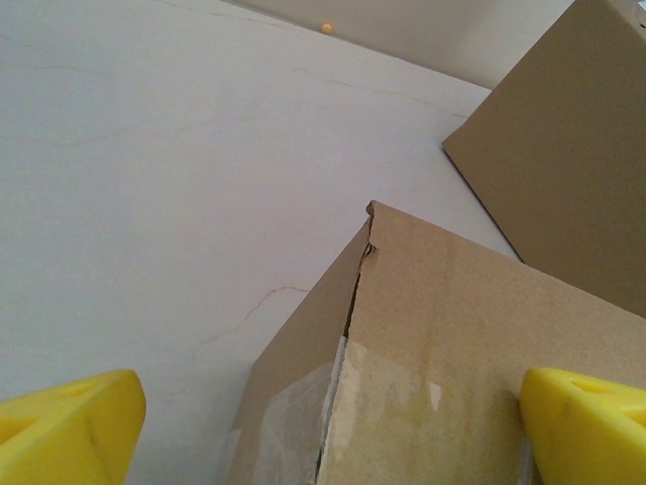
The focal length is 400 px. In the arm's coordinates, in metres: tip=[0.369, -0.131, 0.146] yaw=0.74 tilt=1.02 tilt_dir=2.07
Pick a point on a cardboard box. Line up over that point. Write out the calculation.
Cardboard box: pixel (387, 383)
Where the gripper would land: (330, 389)
Offset right in the image ~ 0.009 m
Offset up in the image ~ 0.000 m
Image right, in the arm's axes = (cos(yaw), sin(yaw)) = (cos(0.74), sin(0.74)) = (0.738, 0.674)
Image up, in the arm's axes = (-sin(yaw), cos(yaw)) = (-0.674, 0.738)
Move = offset right * image right + offset up * image up = 0.009 * (0.738, 0.674) + 0.000 * (-0.674, 0.738) = (0.007, 0.006) m
Target = tip + move = (0.369, -0.131) + (0.007, 0.006) = (0.376, -0.125) m
Distance to move = sqrt(0.007**2 + 0.006**2) = 0.009 m
Lined up before the move (within 0.02 m)? 0.009 < 0.02, so yes
